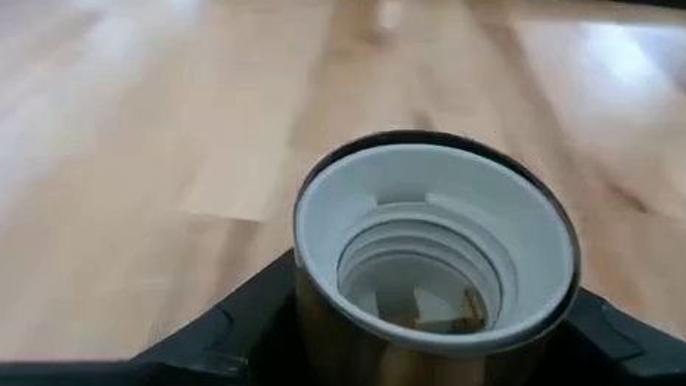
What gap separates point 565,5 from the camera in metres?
0.396

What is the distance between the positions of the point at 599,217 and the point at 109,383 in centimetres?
19.7

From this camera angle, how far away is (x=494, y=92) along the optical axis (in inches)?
10.59

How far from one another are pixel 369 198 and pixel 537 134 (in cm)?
17.9

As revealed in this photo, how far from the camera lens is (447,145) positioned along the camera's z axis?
0.277ft

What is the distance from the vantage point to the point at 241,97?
0.248 meters

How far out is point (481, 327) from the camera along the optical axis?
0.089m

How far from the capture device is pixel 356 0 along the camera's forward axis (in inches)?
14.62

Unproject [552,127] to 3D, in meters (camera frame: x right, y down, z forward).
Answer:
(0.109, -0.034, 0.243)

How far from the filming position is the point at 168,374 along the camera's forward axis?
3.8 centimetres

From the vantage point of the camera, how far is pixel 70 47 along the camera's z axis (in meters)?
0.283

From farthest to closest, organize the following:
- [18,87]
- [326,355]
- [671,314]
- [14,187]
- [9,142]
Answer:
[18,87] → [9,142] → [14,187] → [671,314] → [326,355]

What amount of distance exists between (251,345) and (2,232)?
151mm

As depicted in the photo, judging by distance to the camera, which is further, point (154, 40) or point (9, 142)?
point (154, 40)

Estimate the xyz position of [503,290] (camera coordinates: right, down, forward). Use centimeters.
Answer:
(2.8, 1.7, 8.2)

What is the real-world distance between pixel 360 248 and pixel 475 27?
0.302 m

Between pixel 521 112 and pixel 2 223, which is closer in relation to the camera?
pixel 2 223
